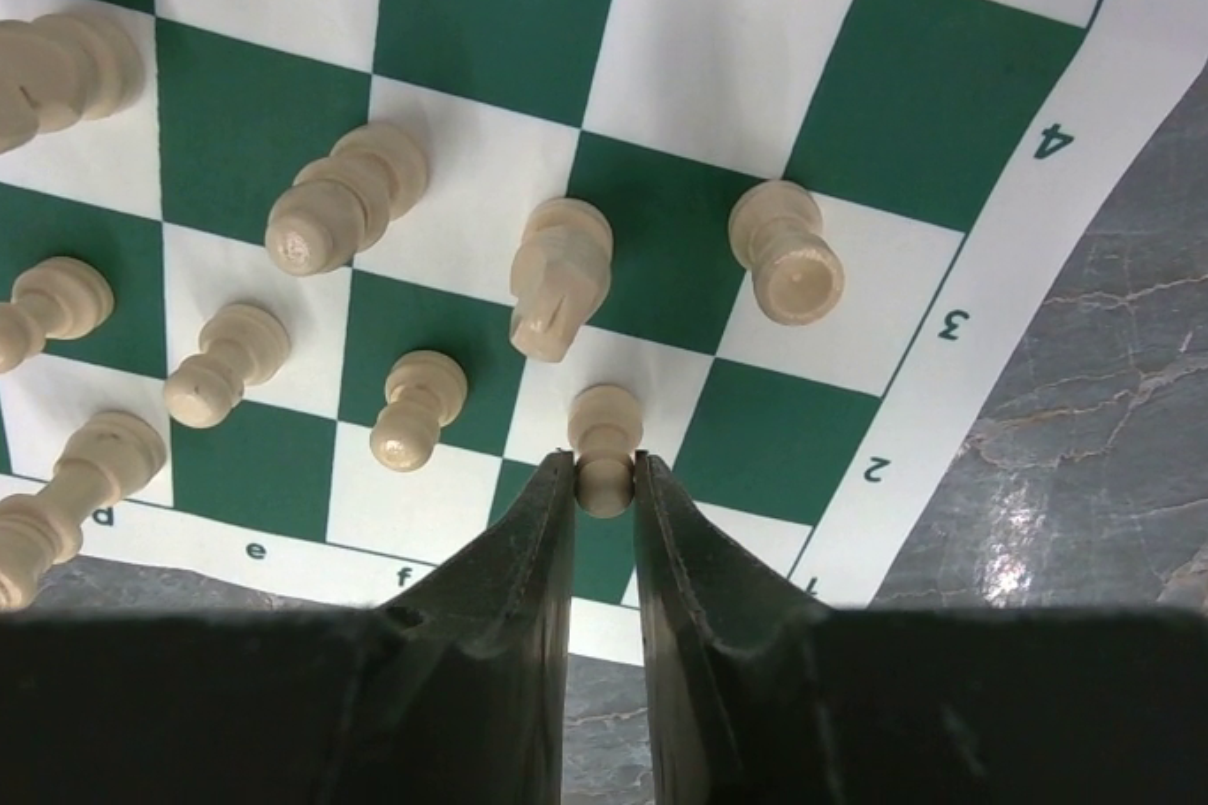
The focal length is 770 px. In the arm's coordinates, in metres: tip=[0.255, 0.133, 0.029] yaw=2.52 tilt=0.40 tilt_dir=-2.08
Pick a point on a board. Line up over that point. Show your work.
Board: at (952, 87)
Going straight down, the gripper lands at: (603, 471)
Error right in the image ≈ 0.059 m
Error up in the image ≈ 0.068 m
Image right, in the arm's axes = (cos(yaw), sin(yaw)) = (cos(2.52), sin(2.52)) = (-0.813, 0.582)
Image up, in the arm's axes = (-sin(yaw), cos(yaw)) = (-0.582, -0.813)
Move = error right × image right + error up × image up = 0.059 × (-0.813, 0.582) + 0.068 × (-0.582, -0.813) = (-0.088, -0.021) m
Goal = tip + move = (0.255, 0.133) + (-0.088, -0.021) = (0.167, 0.112) m
Length of the move = √((-0.088)² + (-0.021)²) = 0.090 m
Already lined up (within 0.02 m)? 0.090 ≥ 0.02, so no
